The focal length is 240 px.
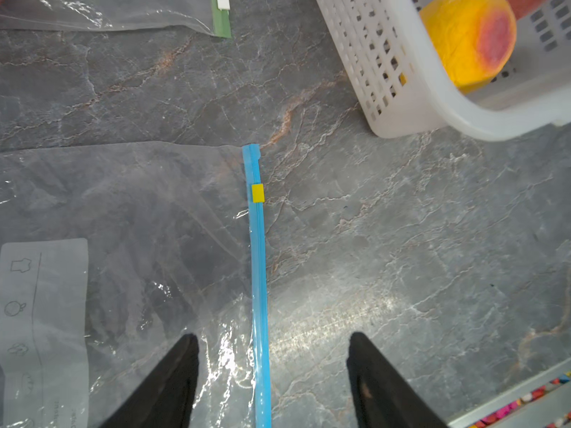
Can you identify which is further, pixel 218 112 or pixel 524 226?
pixel 524 226

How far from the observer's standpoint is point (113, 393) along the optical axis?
164mm

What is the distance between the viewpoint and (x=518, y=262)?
0.794ft

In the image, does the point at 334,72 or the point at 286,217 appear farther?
the point at 334,72

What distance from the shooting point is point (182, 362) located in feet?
0.254

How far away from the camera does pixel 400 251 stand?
0.721ft

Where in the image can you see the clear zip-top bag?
(107, 207)

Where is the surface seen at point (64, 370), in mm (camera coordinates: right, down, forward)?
(-156, 103, 159)

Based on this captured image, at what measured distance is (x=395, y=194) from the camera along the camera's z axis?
0.224 meters

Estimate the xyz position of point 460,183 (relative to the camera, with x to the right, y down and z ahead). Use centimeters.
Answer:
(16.3, -2.7, 23.9)

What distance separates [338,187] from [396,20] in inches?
4.55

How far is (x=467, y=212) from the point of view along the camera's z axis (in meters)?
0.237

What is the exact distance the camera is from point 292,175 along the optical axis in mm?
207

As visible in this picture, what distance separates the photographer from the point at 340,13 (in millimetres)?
197

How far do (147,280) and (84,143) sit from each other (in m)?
0.112

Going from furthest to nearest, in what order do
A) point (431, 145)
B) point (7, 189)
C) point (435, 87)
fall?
point (431, 145) → point (7, 189) → point (435, 87)

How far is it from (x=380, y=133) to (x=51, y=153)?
26.4 cm

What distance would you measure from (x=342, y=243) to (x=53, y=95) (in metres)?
0.259
